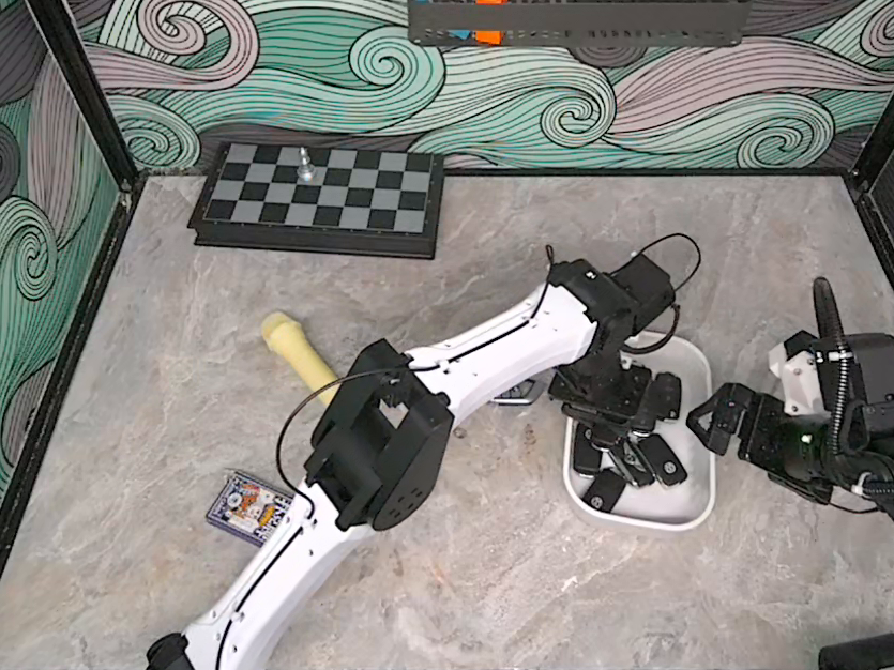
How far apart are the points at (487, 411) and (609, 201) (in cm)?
40.9
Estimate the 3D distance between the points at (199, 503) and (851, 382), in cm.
69.9
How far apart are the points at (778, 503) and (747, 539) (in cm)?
6.2
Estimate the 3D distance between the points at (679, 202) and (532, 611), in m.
0.645
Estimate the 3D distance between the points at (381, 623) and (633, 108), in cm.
79.0
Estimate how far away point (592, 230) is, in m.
1.169
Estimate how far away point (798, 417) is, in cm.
70.5
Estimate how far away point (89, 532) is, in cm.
87.5
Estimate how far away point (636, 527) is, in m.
0.819
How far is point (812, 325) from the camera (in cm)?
106.2
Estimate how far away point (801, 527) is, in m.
0.878
